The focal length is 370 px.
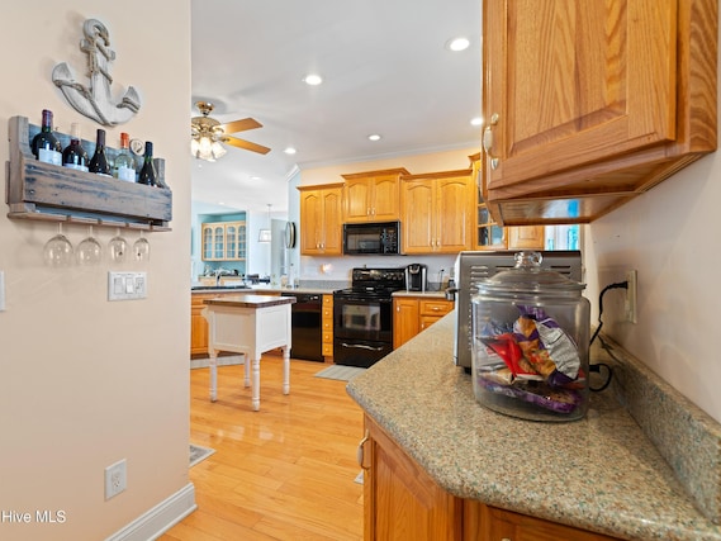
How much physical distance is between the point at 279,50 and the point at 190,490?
2.74 m

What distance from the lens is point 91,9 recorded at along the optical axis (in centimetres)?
135

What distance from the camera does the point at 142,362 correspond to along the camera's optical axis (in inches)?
61.0

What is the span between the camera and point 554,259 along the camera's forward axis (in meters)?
1.10

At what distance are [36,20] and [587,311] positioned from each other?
183 centimetres

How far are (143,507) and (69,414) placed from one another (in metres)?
0.58

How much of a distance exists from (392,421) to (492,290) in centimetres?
38

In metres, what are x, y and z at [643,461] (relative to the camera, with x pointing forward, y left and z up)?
(0.61, -0.46, -0.31)

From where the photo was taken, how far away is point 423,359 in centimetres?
126

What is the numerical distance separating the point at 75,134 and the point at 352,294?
331 cm

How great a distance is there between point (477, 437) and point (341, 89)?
3.08 meters

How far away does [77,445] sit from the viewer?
1310mm

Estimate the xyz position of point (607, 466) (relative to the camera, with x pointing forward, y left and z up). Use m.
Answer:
(0.60, -0.40, -0.32)

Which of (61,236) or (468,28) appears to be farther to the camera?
(468,28)

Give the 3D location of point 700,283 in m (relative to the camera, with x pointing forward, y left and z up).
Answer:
(0.56, -0.51, -0.02)

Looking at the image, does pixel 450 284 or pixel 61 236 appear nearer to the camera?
pixel 61 236

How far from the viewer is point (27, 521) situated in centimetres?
118

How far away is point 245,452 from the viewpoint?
233 centimetres

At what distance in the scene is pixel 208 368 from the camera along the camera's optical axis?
4.37 m

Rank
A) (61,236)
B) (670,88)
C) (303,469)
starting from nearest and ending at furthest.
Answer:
(670,88) < (61,236) < (303,469)

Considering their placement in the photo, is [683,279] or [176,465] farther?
[176,465]

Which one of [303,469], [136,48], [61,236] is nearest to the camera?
[61,236]

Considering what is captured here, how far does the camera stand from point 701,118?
505mm
